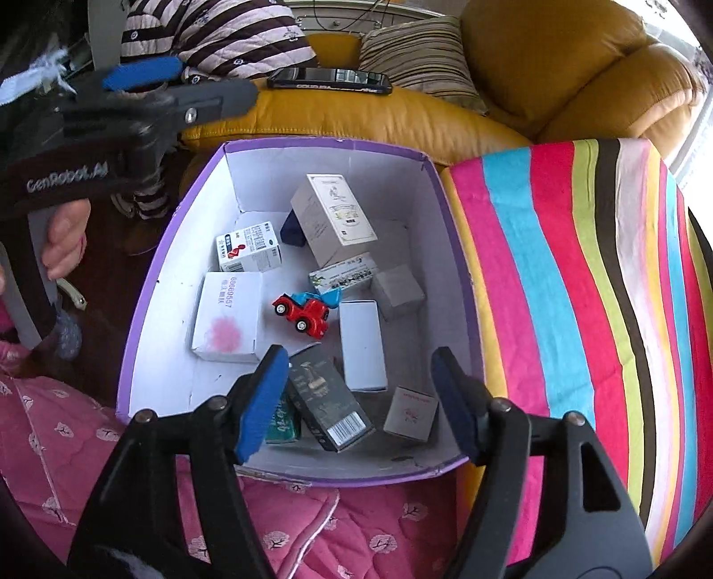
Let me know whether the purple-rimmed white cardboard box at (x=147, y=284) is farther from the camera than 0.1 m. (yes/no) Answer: Yes.
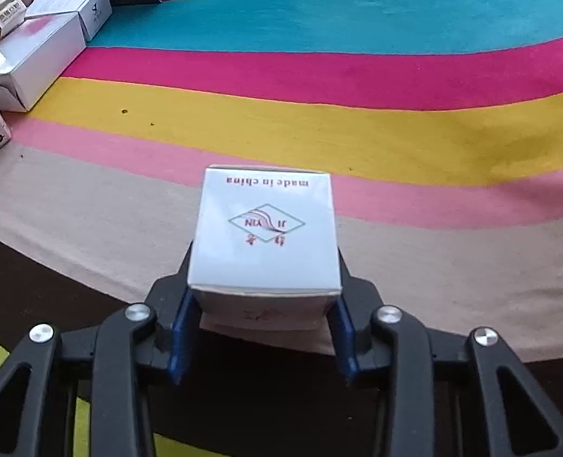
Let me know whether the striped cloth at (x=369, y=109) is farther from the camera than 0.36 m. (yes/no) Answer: No.
